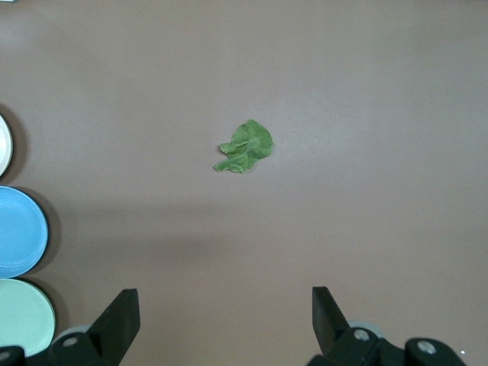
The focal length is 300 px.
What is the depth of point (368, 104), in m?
0.626
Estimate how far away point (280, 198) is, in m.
0.639
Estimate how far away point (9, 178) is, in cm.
63.6
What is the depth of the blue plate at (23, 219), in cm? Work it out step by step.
Physical size ≈ 17.2 cm
Edge pixels: (24, 193), (24, 273)
Size in pixels = 273 − 193 = 80 px
Distance = focal length × physical size ÷ size in pixels = 300 × 17.2 ÷ 80 = 64.5 cm
